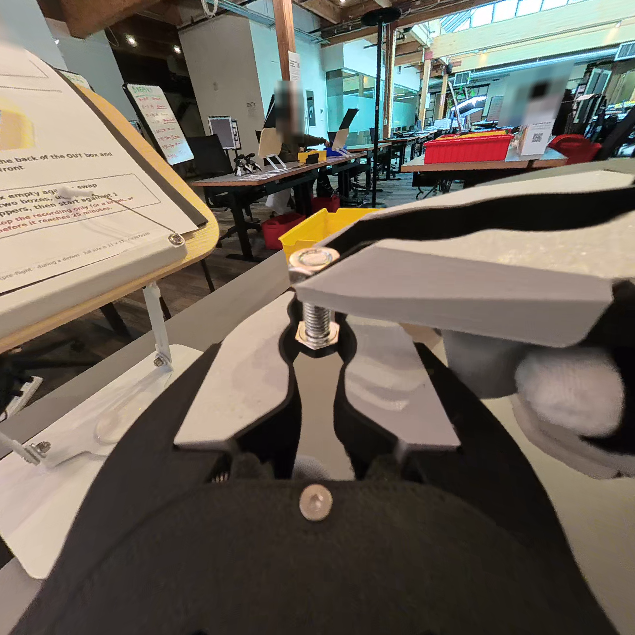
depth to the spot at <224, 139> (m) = 3.107
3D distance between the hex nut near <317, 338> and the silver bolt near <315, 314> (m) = 0.011
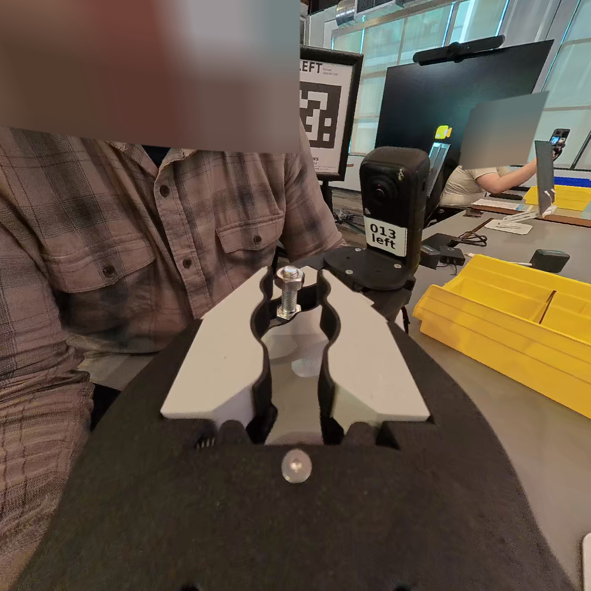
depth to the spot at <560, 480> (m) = 0.255
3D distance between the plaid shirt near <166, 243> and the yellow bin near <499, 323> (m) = 0.464
